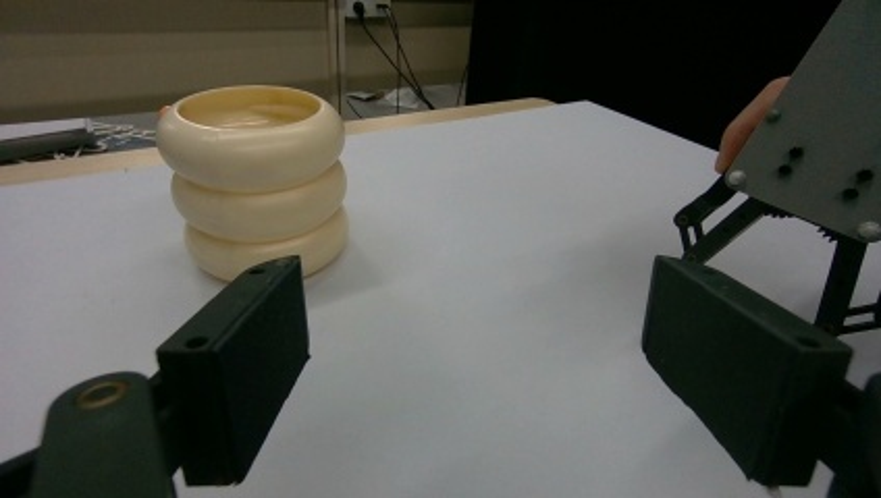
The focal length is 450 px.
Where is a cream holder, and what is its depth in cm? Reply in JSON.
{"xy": [248, 140], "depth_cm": 22.4}
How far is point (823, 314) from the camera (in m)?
0.21
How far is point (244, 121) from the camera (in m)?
0.29
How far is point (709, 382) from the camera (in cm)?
8.2
